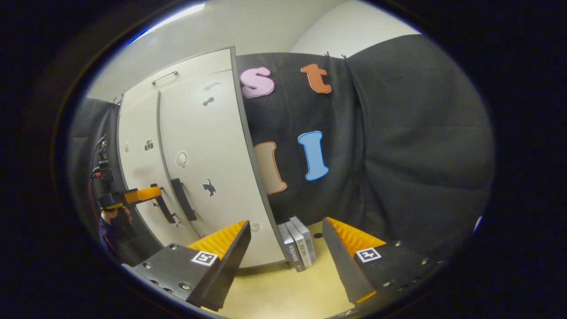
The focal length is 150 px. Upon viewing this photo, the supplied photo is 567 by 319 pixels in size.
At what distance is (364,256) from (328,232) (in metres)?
0.063

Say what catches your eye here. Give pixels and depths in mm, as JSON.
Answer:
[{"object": "shoe cabinet", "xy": [200, 155], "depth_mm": 345}]

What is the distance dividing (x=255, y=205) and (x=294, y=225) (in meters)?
0.278

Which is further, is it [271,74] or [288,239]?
[271,74]

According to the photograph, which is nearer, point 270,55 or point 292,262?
point 292,262

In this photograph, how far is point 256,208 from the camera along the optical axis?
0.396m

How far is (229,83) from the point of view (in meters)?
0.345

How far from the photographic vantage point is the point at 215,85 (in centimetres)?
33.5

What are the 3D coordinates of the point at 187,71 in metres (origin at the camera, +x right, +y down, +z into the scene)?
(-0.342, -0.360, 0.305)

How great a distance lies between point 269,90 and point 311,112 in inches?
10.83

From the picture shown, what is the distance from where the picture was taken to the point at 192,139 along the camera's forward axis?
336 millimetres

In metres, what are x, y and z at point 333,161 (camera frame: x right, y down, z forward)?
(0.289, -0.011, 0.803)

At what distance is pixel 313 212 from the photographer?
0.839 m

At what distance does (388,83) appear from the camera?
52.8cm

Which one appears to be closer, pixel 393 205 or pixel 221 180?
pixel 221 180

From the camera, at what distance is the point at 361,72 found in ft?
2.257

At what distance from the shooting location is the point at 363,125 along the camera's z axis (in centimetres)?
77.7

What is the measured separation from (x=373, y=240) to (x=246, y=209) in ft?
1.210
